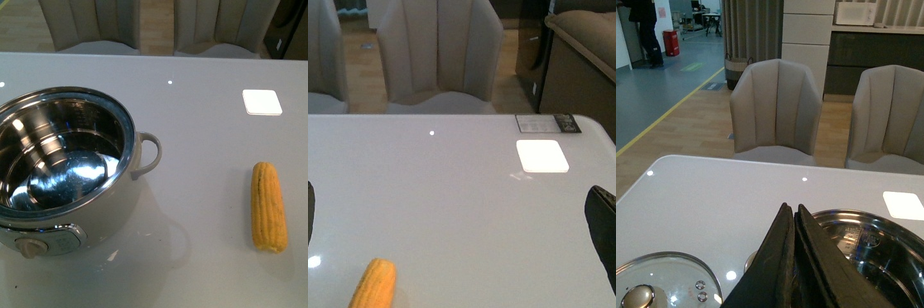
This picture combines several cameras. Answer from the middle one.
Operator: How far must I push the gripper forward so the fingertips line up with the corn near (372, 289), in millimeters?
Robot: The corn near (372, 289): 155 mm.
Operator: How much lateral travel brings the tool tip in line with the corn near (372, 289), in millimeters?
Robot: Probably 66 mm to the left.
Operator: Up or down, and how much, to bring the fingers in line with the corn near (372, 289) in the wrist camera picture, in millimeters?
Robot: Jog 289 mm down.
